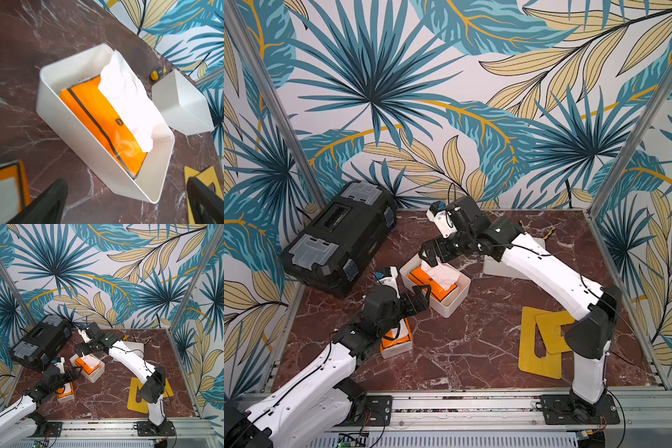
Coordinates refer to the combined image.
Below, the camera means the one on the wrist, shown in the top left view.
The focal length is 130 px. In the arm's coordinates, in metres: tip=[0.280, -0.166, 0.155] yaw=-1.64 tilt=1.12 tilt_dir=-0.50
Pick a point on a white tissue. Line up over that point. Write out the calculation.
White tissue: pixel (128, 97)
Going straight down, the gripper lands at: (65, 182)
Offset right in the picture ≈ 0.039 m
Offset up in the picture ≈ 0.111 m
Picture right, in the arm's axes = (cos(yaw), sin(yaw)) = (cos(-1.64), sin(-1.64)) = (-0.069, -0.998)
Picture up, in the arm's axes = (-sin(yaw), cos(yaw)) = (0.998, -0.069)
Move = offset right × picture right + offset up × picture up = 0.039 × (-0.069, -0.998) + 0.111 × (0.998, -0.069) = (0.108, -0.047) m
Goal = tip + move = (0.280, -0.166) + (0.108, -0.047) = (0.388, -0.213) m
Distance to move = √(0.108² + (-0.047)²) = 0.118 m
Already lined up (within 0.02 m)? 0.118 ≥ 0.02, so no
